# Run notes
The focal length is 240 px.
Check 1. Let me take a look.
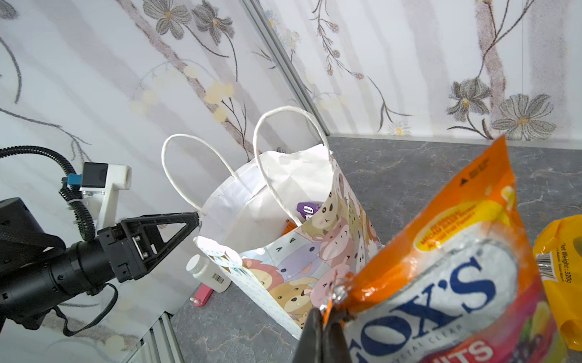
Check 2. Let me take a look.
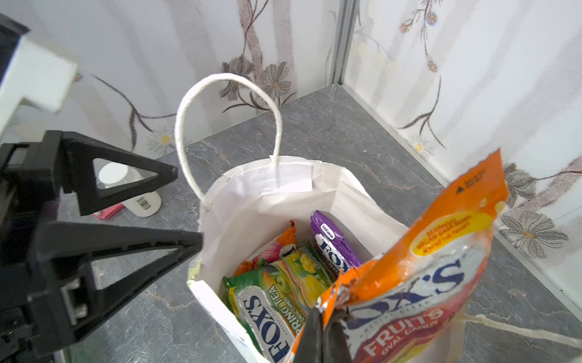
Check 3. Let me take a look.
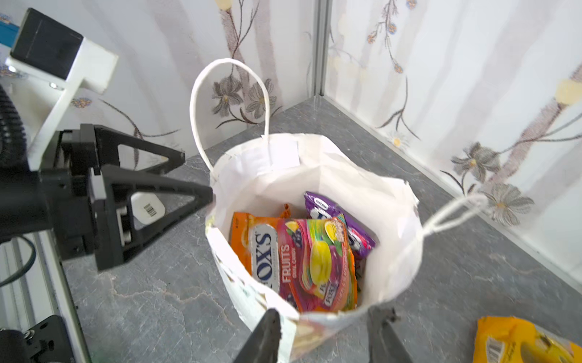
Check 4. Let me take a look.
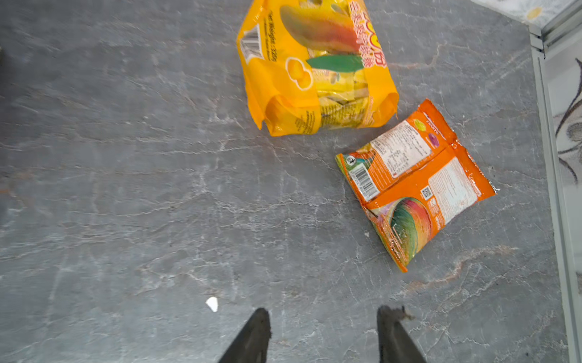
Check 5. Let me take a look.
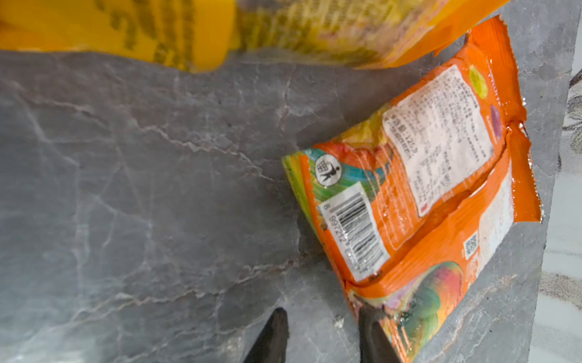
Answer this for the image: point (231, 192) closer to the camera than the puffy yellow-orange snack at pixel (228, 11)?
No.
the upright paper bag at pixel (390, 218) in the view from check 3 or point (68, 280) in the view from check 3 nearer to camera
I'd say the upright paper bag at pixel (390, 218) in the view from check 3.
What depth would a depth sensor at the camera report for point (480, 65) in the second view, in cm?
Depth: 41.0 centimetres.
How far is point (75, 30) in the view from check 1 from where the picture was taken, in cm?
Close to 56.1 centimetres.
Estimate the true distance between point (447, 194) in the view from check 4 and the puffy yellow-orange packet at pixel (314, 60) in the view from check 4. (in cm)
I get 19.5 centimetres.
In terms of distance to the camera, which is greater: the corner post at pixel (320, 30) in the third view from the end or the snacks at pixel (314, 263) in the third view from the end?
My answer is the corner post.
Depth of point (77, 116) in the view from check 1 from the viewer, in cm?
Close to 58.4 centimetres.
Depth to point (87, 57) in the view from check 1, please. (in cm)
The camera is 57.8 centimetres from point (87, 57) in the view from check 1.
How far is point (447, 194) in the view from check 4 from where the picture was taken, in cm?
I'd say 25.4 centimetres.
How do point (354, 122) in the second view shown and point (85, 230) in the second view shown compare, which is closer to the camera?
Point (85, 230) in the second view shown is closer.
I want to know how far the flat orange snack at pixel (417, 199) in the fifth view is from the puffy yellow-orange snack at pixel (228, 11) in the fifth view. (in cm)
It comes to 9.3 centimetres.
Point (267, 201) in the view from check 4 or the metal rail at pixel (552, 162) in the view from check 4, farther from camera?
It's the metal rail at pixel (552, 162) in the view from check 4.
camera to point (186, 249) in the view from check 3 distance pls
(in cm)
About 50.2 centimetres from the camera.
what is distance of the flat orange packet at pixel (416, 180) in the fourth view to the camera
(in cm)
The flat orange packet at pixel (416, 180) in the fourth view sits about 24.9 centimetres away.
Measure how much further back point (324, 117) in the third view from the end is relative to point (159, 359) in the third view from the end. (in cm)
Something like 32.1 centimetres.
